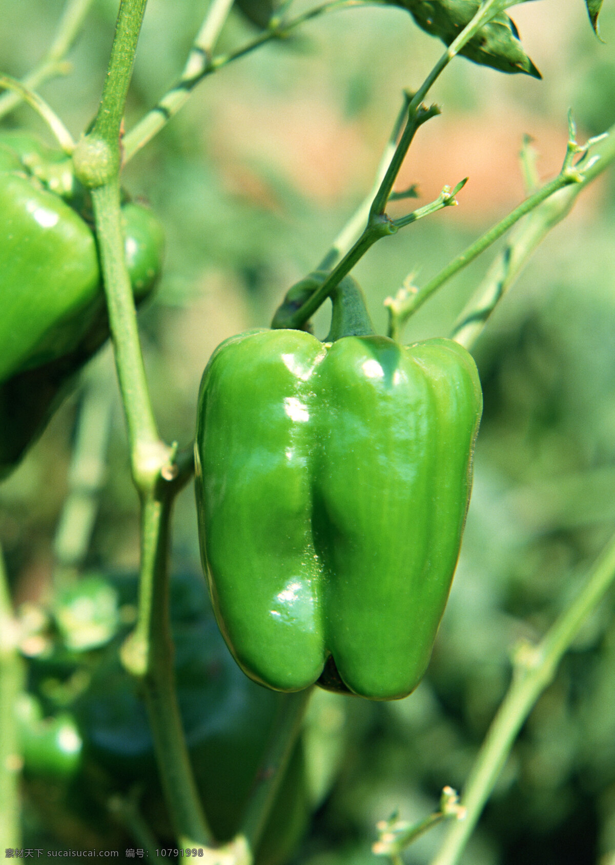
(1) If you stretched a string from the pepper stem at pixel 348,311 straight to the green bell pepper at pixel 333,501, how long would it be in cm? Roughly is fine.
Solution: 6 centimetres
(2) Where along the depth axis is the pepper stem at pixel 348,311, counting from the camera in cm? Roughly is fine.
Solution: 36 centimetres
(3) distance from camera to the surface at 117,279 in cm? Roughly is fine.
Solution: 36 centimetres
